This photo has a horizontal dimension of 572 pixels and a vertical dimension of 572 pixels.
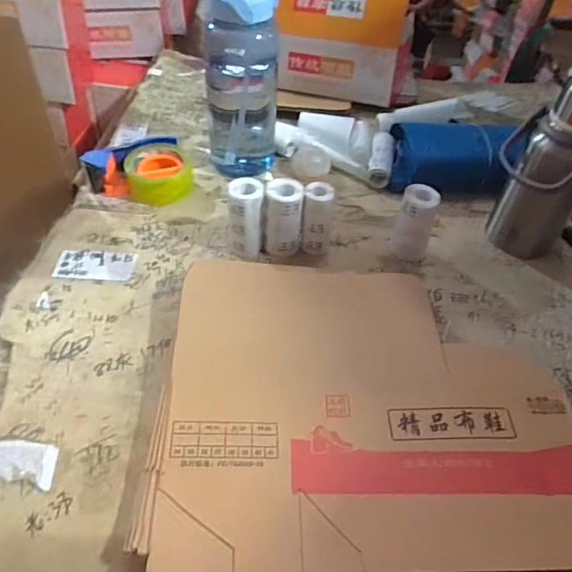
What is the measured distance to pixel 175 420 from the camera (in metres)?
0.483

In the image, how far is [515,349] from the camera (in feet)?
2.037

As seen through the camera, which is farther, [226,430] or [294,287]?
[294,287]

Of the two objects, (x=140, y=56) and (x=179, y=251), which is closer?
(x=179, y=251)

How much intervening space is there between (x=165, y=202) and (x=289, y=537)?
52.2 cm

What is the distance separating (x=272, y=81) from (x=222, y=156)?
0.508ft

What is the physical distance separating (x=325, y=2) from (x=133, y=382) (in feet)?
2.661

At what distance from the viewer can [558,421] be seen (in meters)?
0.497

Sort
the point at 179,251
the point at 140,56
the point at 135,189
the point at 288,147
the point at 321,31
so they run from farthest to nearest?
the point at 140,56, the point at 321,31, the point at 288,147, the point at 135,189, the point at 179,251

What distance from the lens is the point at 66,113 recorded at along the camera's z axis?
108.4cm

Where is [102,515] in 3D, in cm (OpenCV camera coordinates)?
(-17.1, 21.3, 45.9)

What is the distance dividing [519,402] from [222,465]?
1.053 ft

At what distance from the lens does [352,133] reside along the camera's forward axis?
0.883 m

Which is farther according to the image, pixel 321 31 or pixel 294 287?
pixel 321 31

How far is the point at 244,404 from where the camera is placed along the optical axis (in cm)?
50.5

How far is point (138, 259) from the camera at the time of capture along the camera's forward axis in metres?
0.681

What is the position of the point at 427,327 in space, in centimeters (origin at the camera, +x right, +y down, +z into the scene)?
(16.4, 4.8, 57.0)

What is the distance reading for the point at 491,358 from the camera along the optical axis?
1.990ft

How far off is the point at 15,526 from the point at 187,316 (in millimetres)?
252

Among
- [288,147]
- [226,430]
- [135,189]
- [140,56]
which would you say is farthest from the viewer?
[140,56]

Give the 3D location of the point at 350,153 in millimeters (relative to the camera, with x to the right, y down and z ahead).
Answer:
(112, -230, 853)

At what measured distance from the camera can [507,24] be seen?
223.2cm

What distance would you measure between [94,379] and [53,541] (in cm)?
16.4
